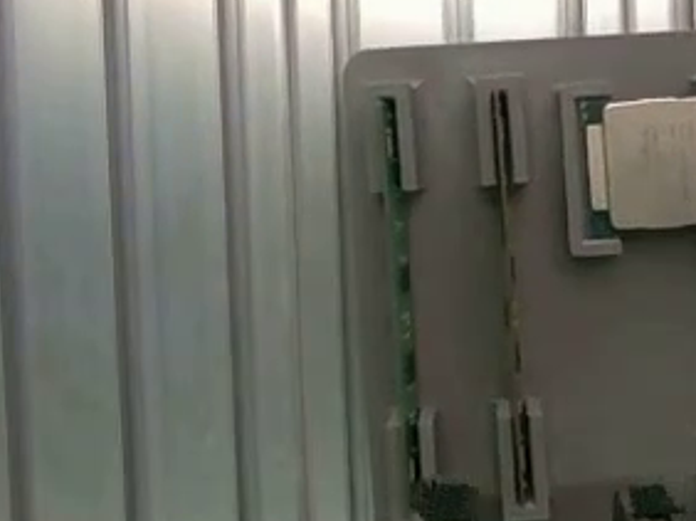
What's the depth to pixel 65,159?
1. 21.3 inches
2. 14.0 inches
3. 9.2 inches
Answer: 2
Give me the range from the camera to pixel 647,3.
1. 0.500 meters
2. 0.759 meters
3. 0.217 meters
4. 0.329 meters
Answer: 4
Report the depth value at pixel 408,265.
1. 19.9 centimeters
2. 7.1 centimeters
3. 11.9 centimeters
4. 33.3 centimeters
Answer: 4
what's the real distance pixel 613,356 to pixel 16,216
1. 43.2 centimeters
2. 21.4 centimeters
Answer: 2
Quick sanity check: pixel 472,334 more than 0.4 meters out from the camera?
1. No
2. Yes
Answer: 1
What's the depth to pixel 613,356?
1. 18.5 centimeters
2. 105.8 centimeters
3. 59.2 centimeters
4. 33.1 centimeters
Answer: 4
